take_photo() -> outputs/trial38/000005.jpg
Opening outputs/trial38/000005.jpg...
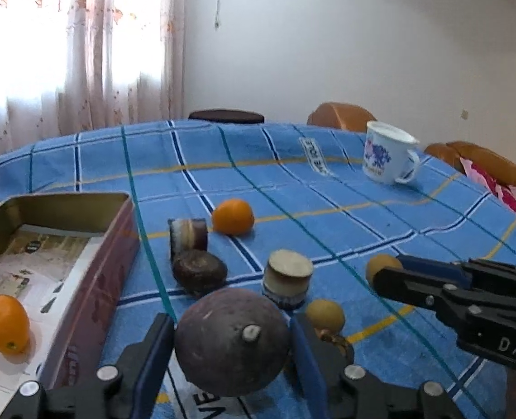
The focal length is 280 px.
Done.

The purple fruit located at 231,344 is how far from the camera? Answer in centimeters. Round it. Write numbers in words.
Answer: Nine centimetres.
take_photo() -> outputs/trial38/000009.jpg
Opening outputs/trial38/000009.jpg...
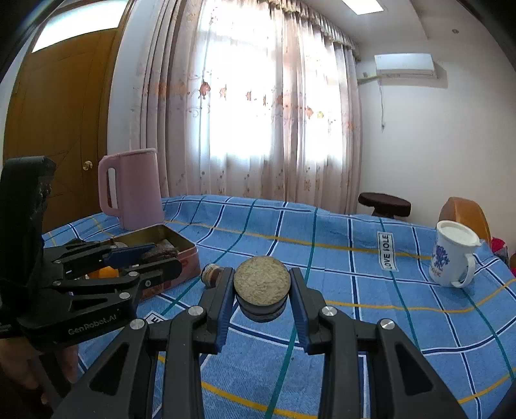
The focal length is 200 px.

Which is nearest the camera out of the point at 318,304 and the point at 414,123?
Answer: The point at 318,304.
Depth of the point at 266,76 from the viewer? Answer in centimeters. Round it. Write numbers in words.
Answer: One hundred twenty centimetres.
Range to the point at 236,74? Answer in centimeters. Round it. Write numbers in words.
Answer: One hundred eight centimetres.
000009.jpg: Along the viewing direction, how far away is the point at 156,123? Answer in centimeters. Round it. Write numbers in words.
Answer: Eighty-eight centimetres.
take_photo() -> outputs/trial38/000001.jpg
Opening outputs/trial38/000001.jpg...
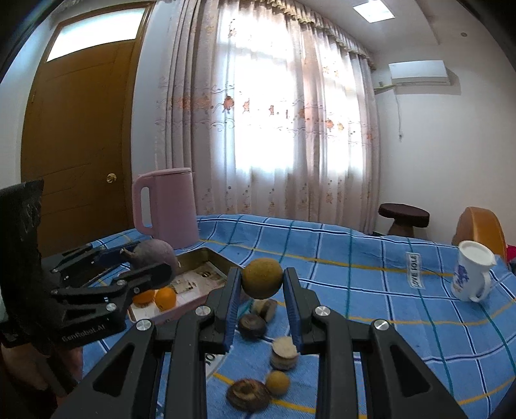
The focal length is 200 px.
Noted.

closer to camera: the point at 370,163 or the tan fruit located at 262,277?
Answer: The tan fruit located at 262,277.
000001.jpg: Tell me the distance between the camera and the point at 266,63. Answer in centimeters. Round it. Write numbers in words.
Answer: One hundred thirteen centimetres.
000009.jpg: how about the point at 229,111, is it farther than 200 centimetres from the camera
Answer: No.
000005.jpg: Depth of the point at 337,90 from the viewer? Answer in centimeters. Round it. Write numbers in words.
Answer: Two hundred thirty-four centimetres.
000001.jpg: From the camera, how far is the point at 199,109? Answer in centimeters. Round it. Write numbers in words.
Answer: One hundred centimetres.
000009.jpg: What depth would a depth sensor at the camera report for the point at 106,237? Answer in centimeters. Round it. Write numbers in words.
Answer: Forty centimetres.
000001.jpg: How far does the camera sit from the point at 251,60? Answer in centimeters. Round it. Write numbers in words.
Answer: One hundred eight centimetres.
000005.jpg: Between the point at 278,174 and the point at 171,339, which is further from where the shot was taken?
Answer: The point at 278,174.
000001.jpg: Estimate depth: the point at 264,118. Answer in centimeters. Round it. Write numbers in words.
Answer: One hundred twenty-four centimetres.
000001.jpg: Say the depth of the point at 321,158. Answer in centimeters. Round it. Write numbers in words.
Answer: One hundred fifty-eight centimetres.
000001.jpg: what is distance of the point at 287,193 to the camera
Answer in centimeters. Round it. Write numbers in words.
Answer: One hundred fifty-one centimetres.
